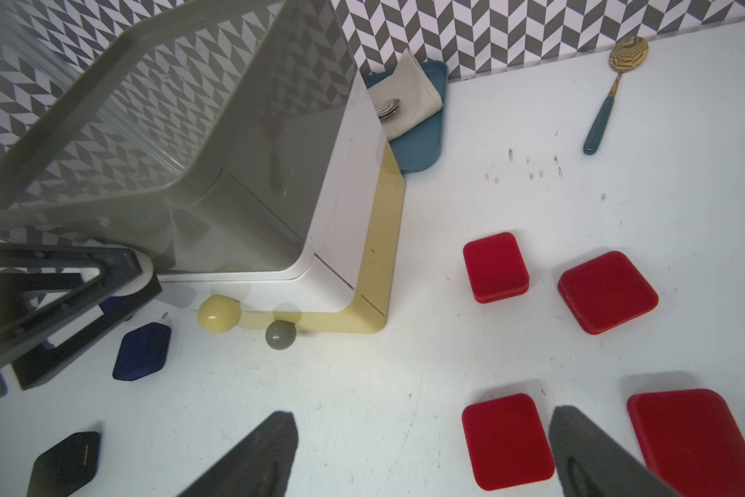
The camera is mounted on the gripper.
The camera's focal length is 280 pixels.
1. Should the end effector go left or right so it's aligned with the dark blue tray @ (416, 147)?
Right, that's it.
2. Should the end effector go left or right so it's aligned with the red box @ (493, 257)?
Right, that's it.
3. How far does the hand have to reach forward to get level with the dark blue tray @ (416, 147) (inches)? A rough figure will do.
Something like 14 in.
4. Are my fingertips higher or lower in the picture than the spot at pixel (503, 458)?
The fingertips are higher in the picture.
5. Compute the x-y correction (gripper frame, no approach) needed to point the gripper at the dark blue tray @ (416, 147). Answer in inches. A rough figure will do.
Go 1 in to the right and 2 in up.
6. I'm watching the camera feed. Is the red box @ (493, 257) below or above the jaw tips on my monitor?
The red box @ (493, 257) appears above the jaw tips in the picture.
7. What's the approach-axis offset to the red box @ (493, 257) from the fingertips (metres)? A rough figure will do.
Approximately 0.19 m.
